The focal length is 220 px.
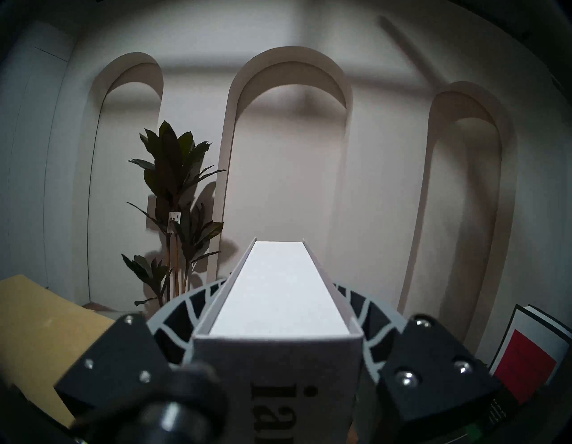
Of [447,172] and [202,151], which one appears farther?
[447,172]

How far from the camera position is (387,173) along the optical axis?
1.291 m

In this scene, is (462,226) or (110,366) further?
(462,226)

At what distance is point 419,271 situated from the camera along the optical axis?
1498 mm

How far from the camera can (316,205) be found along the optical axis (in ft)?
5.018

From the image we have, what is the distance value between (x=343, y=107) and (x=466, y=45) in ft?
3.595

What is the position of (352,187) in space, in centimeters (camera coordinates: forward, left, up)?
(131.8, -44.0, 20.5)

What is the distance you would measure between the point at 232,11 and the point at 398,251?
1995mm

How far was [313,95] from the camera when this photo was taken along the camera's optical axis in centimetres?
147.2

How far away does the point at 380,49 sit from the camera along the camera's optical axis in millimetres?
1227

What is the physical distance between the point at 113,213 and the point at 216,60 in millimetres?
1458

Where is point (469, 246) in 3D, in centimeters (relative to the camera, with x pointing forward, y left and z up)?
(144.4, -142.1, -19.5)

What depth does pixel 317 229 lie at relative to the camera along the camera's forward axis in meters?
1.543

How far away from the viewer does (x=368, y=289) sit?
53.40 inches

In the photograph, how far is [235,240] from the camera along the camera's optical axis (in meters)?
1.618

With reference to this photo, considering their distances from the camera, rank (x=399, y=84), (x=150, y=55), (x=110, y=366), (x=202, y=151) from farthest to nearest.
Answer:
(x=150, y=55) > (x=399, y=84) > (x=202, y=151) > (x=110, y=366)

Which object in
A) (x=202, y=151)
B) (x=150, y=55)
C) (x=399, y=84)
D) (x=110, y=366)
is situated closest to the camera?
(x=110, y=366)

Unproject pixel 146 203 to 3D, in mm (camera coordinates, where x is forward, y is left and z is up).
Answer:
(1651, 1074, 136)

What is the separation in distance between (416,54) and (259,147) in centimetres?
124.6

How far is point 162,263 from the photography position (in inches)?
58.13

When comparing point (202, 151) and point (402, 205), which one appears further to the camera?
point (402, 205)

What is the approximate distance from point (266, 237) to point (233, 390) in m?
1.534

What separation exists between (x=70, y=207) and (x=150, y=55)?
1373 mm
